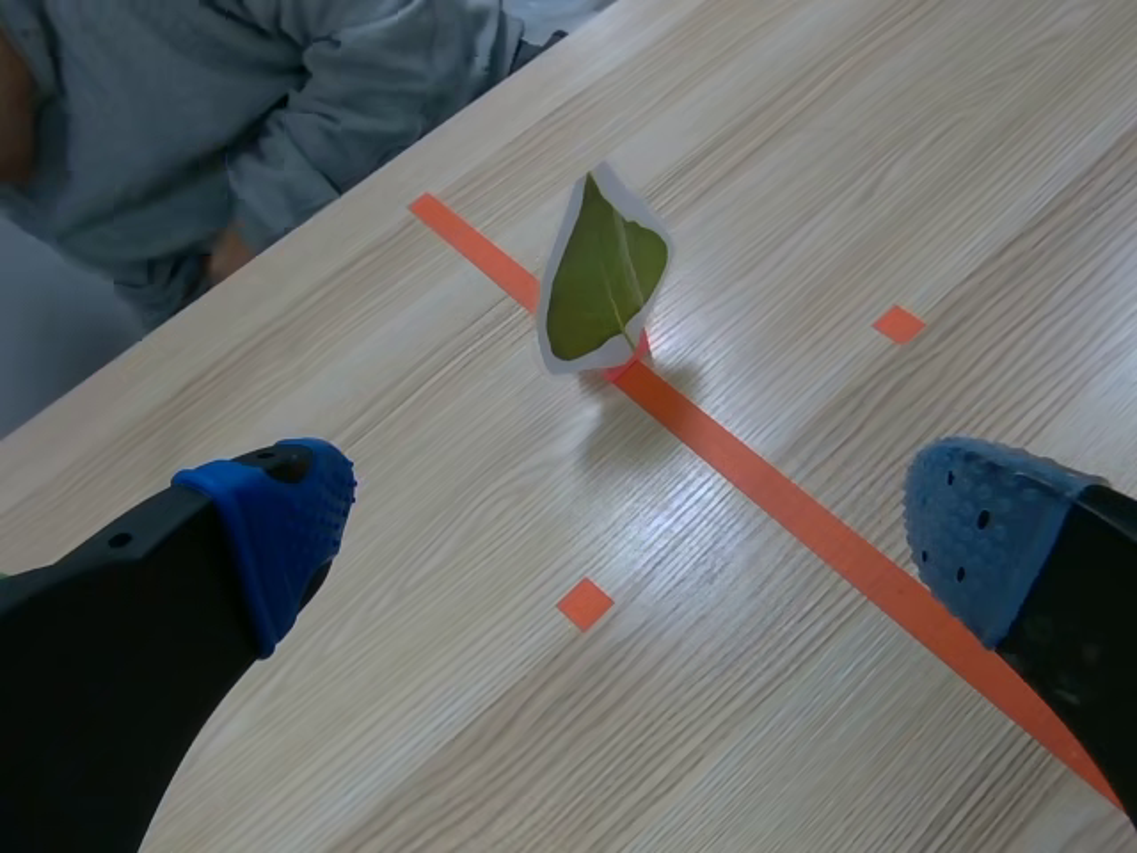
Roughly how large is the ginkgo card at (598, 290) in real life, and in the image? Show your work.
Real span ≈ 8.6 cm
Edges: (571, 372), (632, 192)
Span in the image = √((632 − 571)² + (372 − 192)²) = 190 px
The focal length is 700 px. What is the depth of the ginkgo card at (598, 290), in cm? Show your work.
Distance = focal length × real span / span in the image = 700 × 8.6 / 190 = 31.7 cm
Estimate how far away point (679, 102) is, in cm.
47.2
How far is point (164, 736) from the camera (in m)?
0.075
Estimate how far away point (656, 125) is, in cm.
46.6
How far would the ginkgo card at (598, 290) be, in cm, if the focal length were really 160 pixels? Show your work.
Distance = focal length × real span / span in the image = 160 × 8.6 / 190 = 7.2 cm
